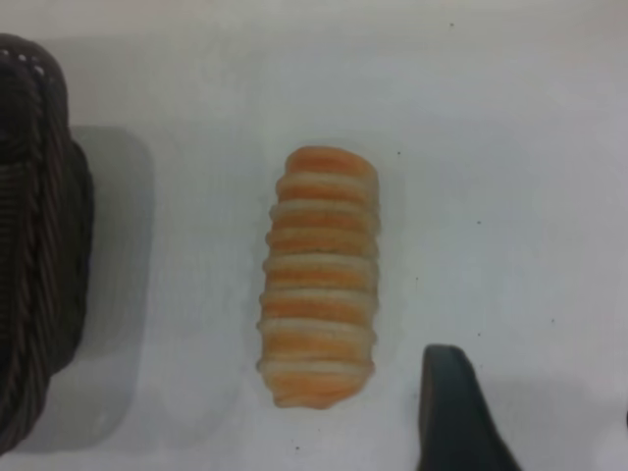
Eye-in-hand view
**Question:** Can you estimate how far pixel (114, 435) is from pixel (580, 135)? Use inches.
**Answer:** 12.8

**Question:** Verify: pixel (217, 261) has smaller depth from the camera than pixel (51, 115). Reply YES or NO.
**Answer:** NO

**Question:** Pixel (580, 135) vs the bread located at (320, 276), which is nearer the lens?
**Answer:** bread located at (320, 276)

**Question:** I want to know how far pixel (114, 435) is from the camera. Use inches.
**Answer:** 13.2

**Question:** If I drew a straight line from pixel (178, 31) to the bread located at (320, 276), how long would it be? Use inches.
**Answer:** 8.5

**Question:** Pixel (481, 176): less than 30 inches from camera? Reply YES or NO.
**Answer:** YES

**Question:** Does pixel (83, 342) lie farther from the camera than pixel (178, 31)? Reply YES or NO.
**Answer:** NO

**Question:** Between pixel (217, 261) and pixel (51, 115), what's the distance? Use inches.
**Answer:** 4.9

